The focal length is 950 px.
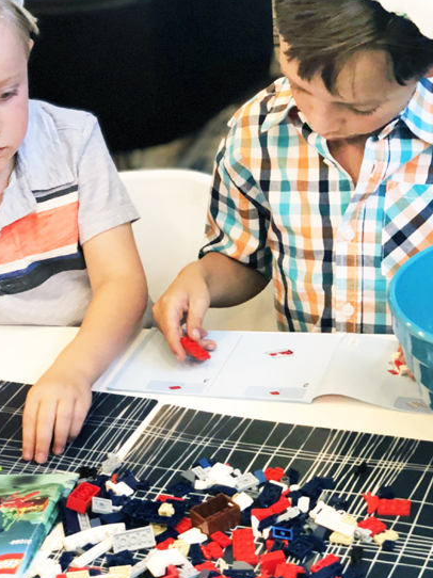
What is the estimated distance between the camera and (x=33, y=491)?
2.54 ft

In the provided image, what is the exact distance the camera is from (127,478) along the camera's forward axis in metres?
0.78

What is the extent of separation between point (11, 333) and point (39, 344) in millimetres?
47

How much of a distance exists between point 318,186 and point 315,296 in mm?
135

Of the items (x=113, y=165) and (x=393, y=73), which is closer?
(x=393, y=73)

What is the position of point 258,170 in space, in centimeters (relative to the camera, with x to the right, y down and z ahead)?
(5, -14, 109)

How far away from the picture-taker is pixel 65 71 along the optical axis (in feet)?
9.25

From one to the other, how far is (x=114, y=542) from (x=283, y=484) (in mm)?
138

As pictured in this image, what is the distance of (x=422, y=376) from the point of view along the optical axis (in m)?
0.70

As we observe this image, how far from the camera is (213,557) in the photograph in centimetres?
69

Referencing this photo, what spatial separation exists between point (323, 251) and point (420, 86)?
0.70ft

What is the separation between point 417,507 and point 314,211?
0.44 metres

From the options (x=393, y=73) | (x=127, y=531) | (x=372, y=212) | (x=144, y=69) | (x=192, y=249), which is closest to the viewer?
(x=127, y=531)

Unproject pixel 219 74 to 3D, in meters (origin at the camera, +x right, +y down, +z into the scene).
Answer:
(0.01, -0.67, 2.92)

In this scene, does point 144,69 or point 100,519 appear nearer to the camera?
point 100,519

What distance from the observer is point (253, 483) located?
2.45 ft

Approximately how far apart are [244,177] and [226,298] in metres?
0.15

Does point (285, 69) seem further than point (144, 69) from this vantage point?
No

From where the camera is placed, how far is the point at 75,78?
283 centimetres

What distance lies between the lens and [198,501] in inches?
29.2

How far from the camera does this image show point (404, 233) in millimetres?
1045

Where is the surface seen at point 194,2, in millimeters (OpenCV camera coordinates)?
(-68, -901, 2926)

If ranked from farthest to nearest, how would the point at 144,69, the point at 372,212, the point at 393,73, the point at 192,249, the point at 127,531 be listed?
the point at 144,69 > the point at 192,249 > the point at 372,212 > the point at 393,73 > the point at 127,531
